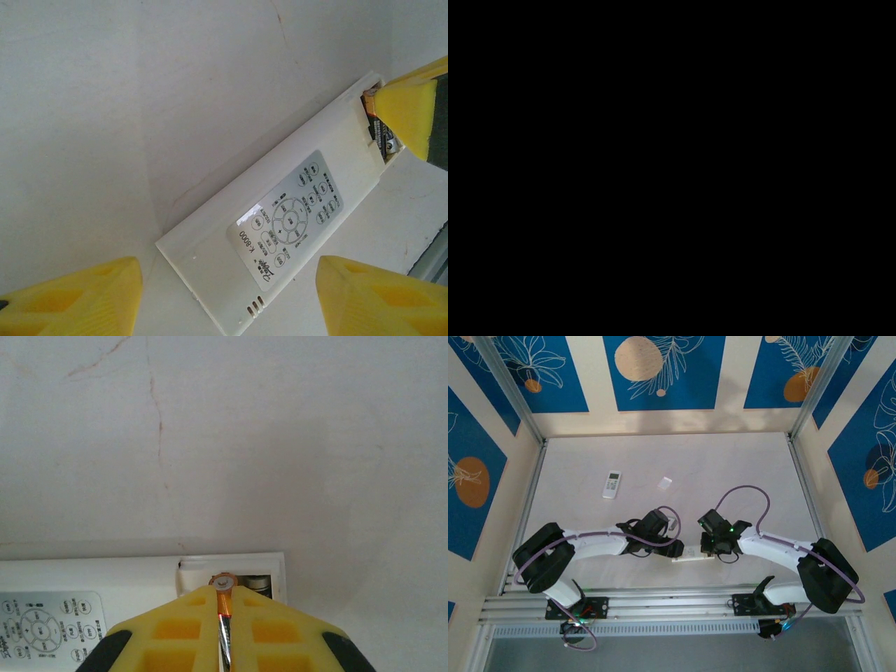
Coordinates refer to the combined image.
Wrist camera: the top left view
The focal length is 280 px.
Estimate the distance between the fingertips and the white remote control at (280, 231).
3.5 centimetres

